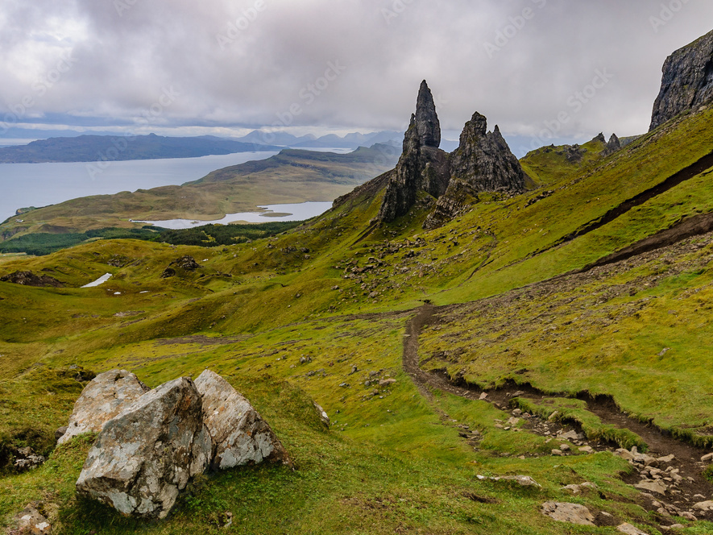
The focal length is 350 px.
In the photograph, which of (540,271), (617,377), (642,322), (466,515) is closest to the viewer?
(466,515)

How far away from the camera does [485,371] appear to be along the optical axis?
44.8 meters

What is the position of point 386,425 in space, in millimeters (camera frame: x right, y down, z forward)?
(3460, 18818, 41528)

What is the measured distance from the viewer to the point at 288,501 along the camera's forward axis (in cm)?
1816

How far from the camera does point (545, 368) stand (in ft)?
131

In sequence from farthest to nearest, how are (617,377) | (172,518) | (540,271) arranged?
(540,271)
(617,377)
(172,518)

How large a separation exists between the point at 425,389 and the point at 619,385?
70.3 feet

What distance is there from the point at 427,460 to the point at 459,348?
28518 mm

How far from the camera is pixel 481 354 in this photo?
5008cm

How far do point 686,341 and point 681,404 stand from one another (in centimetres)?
952

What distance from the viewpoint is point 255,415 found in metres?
20.5

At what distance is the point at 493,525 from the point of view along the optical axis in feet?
60.2

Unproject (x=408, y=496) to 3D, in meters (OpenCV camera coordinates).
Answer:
(3.00, 13.57, 20.65)

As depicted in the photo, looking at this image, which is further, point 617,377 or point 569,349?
point 569,349

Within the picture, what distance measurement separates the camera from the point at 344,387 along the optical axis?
54341 millimetres

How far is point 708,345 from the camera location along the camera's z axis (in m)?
32.2

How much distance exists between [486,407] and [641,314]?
835 inches

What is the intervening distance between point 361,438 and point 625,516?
2400cm

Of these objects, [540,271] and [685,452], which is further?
[540,271]

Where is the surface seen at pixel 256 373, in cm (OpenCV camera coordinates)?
(-2068, 2189, 7077)

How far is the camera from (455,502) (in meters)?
20.5

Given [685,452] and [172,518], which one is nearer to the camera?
[172,518]

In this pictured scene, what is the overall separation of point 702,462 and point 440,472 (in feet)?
54.4
